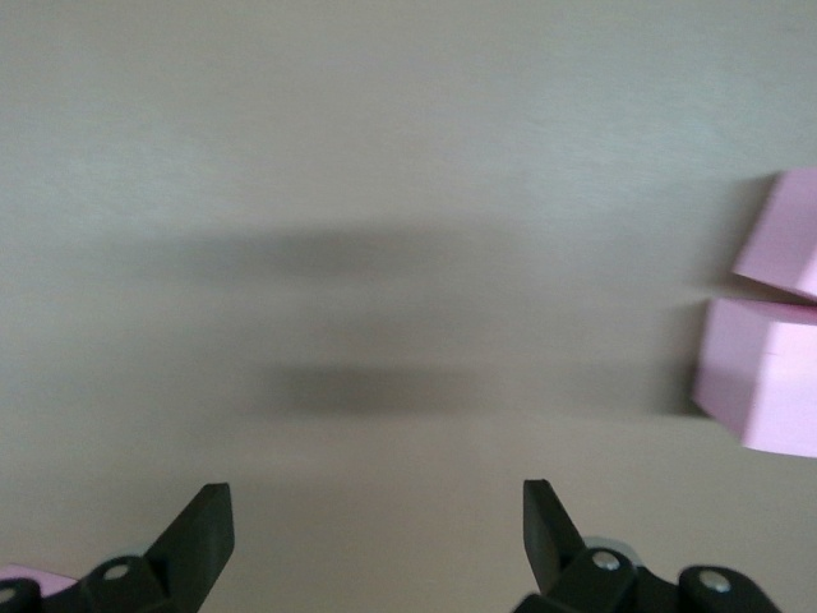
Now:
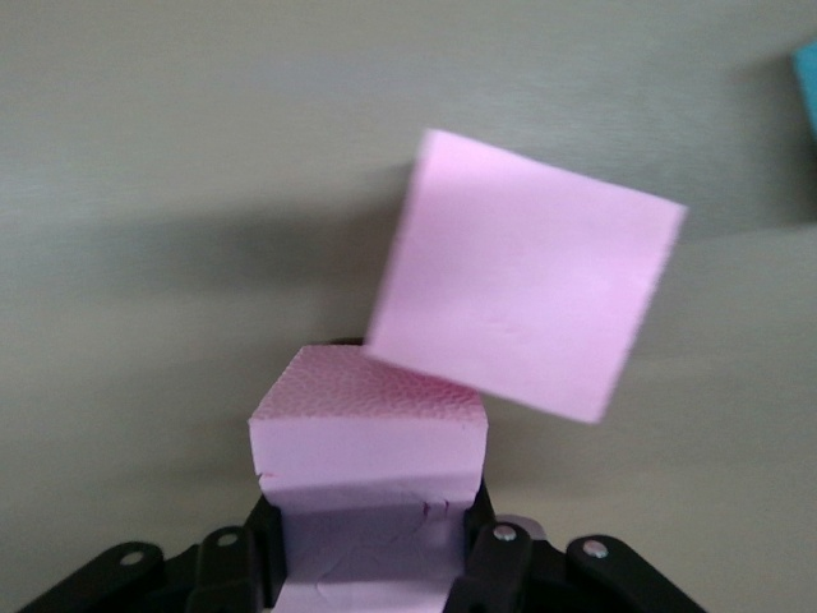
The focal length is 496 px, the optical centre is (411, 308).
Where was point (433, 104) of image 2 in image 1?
[797, 132]
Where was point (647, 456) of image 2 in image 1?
out of view
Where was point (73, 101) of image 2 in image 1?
[552, 115]
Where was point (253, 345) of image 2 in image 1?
[636, 283]
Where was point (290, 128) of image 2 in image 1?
[695, 142]
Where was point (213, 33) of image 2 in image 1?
[657, 79]
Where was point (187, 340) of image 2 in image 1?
[590, 276]
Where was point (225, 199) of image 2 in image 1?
[640, 185]
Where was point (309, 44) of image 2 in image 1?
[720, 89]
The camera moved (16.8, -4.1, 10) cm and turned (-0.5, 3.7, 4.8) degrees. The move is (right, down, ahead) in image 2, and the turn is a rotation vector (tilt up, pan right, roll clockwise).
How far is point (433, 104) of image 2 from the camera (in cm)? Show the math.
Match in image 1: (797, 132)
Lens distortion: small
Corrected for the turn = (797, 132) rotated by (0.5, -3.7, -4.8) degrees = (734, 106)
Disparity in x = 734 - 433 = 301 px
Pixels from centre = 734 - 411 = 323 px
Depth = (focal length × move right - pixels from centre × move ahead) / disparity = (496 × 16.8 - 323 × 10) / 301 = (8332.8 - 3230) / 301 = 5102.8 / 301 = 17.0 cm
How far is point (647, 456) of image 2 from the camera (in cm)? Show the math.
Match in image 1: out of view, so can't triangulate
Depth ≈ 18.9 cm
